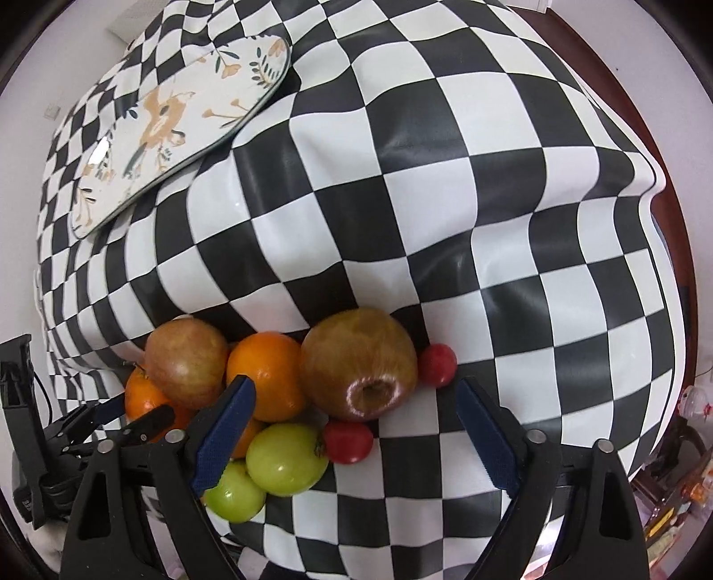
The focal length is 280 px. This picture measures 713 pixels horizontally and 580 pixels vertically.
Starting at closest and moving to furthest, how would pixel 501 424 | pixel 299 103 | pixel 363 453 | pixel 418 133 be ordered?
pixel 501 424 < pixel 418 133 < pixel 299 103 < pixel 363 453

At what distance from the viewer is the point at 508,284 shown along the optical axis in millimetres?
137

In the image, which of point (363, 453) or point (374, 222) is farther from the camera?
point (363, 453)

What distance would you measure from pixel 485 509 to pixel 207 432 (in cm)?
16.8

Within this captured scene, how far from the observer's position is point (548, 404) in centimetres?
12.5

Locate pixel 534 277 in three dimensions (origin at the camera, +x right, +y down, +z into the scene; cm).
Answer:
(10.2, -1.4, 13.1)

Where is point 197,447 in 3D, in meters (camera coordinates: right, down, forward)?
(-0.047, 0.044, 0.065)

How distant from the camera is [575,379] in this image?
0.12 meters

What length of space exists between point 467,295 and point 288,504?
0.20 m

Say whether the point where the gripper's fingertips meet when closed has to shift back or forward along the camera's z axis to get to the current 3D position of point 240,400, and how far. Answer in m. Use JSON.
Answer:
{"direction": "back", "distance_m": 0.033}

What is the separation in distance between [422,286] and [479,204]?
5.7cm

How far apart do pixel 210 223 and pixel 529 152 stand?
6.41 inches

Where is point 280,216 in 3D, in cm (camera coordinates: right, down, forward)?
(-3.7, -4.3, 13.1)

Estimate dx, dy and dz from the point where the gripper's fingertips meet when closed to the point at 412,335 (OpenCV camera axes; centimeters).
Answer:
(3.4, -1.6, 3.4)

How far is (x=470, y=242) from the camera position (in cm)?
13.2

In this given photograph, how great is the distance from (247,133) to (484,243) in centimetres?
14.4

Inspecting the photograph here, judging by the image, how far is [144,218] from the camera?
0.15m

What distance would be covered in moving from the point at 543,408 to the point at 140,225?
293 millimetres

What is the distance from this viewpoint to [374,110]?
0.10 metres

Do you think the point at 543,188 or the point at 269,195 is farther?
the point at 269,195

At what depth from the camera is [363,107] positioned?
106 mm

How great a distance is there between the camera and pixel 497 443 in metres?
0.07

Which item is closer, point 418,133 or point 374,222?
point 418,133

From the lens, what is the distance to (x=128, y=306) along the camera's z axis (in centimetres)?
15.3

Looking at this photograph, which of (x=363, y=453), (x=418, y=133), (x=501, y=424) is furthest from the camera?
(x=363, y=453)

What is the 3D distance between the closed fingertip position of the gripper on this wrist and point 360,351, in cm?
1.6

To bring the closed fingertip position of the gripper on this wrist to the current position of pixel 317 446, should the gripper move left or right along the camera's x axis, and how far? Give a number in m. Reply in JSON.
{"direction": "left", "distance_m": 0.024}
